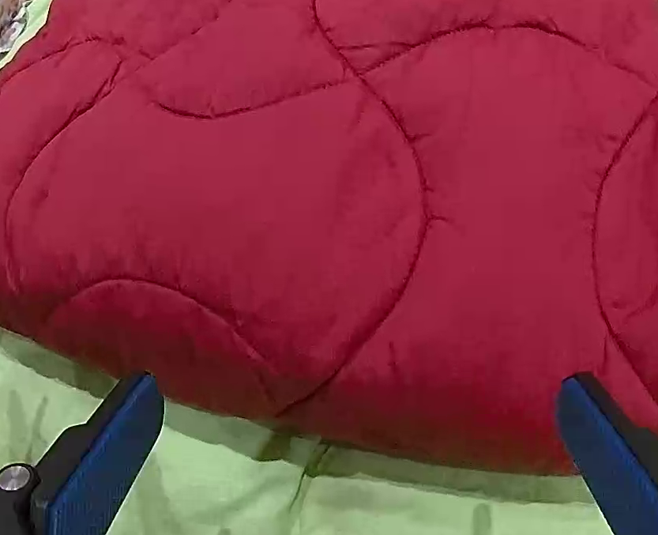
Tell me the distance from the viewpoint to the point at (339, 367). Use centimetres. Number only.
15.9
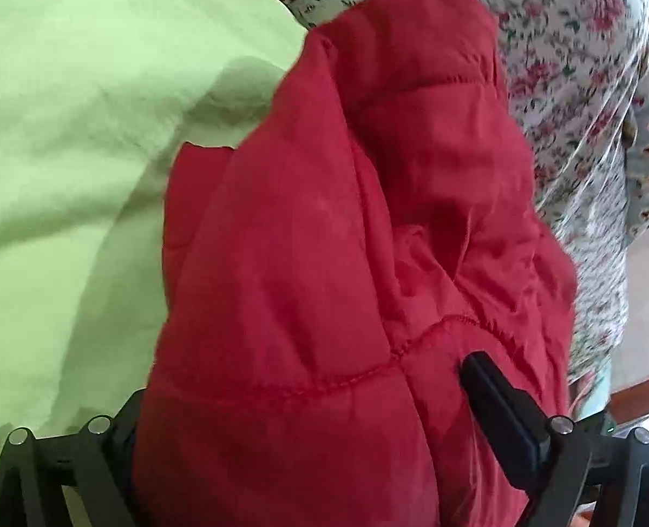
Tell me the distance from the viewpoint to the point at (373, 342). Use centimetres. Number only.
8.0
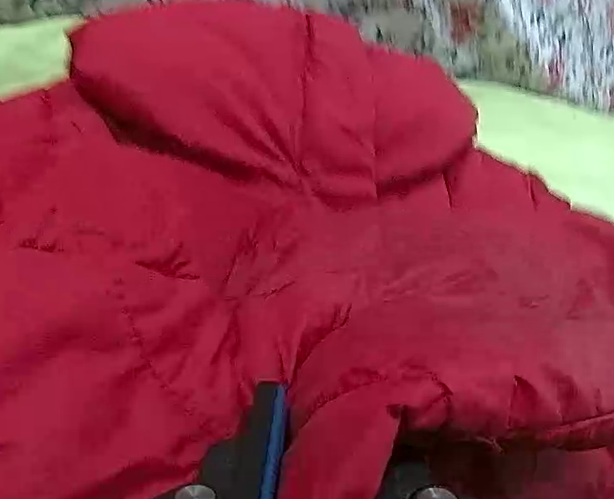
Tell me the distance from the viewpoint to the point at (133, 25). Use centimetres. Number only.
23.7
